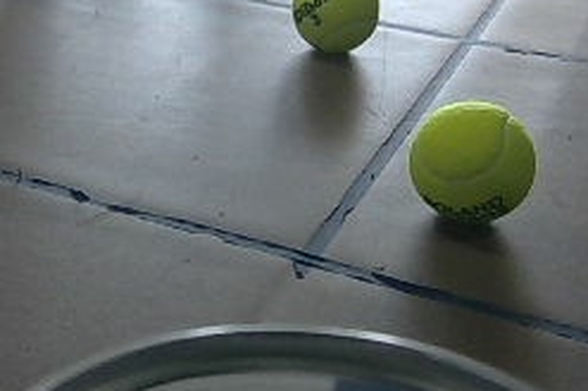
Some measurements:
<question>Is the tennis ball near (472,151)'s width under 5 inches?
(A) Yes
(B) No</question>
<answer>(A)</answer>
